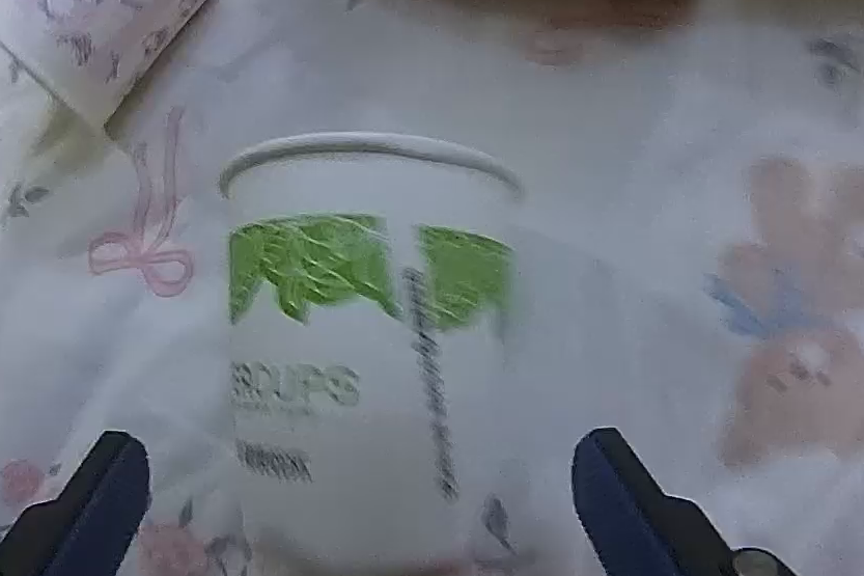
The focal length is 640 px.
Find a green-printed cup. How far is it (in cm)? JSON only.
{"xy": [371, 255], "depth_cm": 11.5}
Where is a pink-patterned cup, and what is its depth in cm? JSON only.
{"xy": [83, 21], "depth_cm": 17.6}
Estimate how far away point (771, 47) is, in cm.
14.5
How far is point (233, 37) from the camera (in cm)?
20.9
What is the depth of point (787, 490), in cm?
11.7
